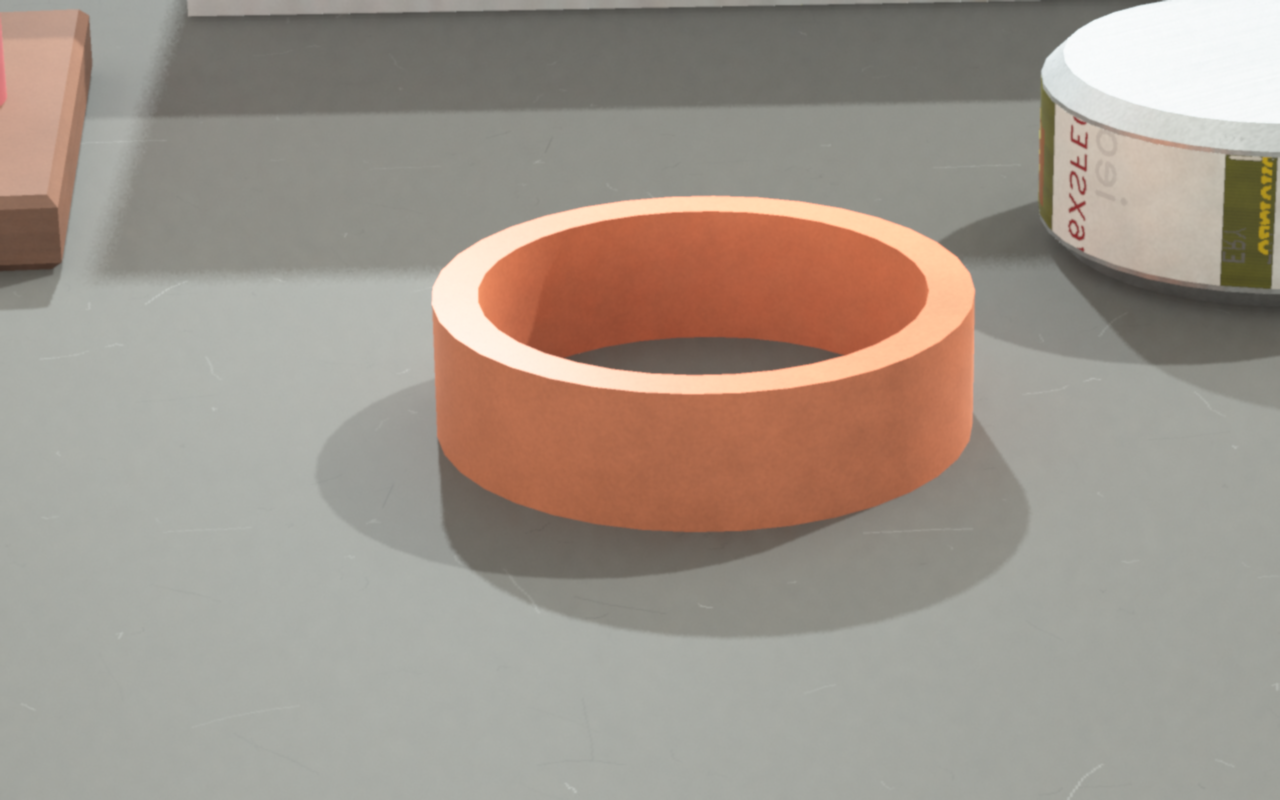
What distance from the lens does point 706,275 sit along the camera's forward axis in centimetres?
72.1

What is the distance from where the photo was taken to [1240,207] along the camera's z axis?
2.370ft

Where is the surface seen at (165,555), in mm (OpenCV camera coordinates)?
(-75, 25, 644)

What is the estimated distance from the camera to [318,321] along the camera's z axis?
736 millimetres

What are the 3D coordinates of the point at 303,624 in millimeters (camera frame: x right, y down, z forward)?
(-52, 34, 620)

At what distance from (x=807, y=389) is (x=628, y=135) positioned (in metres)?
0.195

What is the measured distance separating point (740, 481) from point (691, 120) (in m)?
0.203

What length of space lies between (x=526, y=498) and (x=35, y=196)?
0.146 m

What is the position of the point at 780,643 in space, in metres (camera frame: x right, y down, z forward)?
(0.021, 0.037, 0.612)

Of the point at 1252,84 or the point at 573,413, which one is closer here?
the point at 573,413

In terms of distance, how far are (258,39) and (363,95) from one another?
47 mm

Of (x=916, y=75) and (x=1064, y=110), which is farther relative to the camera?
(x=916, y=75)

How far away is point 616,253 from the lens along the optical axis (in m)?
0.716

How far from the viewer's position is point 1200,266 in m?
0.729

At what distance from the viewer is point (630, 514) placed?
65.0cm

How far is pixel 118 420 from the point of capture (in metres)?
0.695

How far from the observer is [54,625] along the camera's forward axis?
62.1cm

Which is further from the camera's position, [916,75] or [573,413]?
[916,75]

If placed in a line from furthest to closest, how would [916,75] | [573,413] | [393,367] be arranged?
1. [916,75]
2. [393,367]
3. [573,413]

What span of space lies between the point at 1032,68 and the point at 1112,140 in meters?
0.134

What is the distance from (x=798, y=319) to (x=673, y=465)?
0.270 ft

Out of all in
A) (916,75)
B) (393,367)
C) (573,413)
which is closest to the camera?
(573,413)

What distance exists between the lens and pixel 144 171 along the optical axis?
0.813m
